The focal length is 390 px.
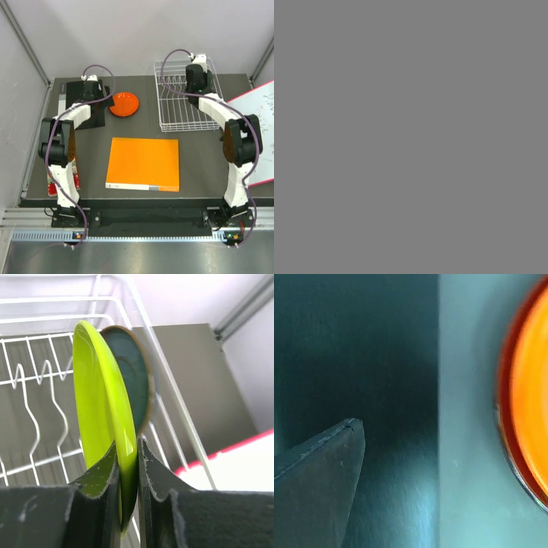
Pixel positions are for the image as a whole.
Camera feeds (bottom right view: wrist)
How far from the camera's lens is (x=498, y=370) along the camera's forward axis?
7.94 inches

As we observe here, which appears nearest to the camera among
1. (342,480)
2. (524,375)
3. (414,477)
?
(342,480)

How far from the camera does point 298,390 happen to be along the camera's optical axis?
198 mm

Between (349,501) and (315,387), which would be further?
(315,387)

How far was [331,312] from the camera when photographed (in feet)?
0.639

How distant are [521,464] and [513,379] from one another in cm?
4.2

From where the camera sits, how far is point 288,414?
19.9cm

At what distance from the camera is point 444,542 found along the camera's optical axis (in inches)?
8.35

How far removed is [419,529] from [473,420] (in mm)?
63

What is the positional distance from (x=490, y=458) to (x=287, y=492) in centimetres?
13.0

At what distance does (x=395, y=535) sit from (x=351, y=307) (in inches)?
4.62

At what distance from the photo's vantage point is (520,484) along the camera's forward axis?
20.7 cm

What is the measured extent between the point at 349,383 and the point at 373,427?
25 millimetres

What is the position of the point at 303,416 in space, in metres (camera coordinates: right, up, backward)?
(-0.051, -0.002, -0.200)

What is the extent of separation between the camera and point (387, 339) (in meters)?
0.198

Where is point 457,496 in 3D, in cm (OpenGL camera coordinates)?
(2.5, -4.5, -20.9)

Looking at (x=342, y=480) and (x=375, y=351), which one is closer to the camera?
(x=342, y=480)

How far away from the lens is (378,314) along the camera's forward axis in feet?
0.643

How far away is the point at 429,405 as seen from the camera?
202mm

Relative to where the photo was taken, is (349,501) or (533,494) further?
(533,494)

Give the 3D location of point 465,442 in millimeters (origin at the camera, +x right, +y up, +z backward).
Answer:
(29, -16, -206)

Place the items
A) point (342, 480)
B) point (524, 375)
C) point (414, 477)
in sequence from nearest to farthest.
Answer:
point (342, 480) → point (524, 375) → point (414, 477)
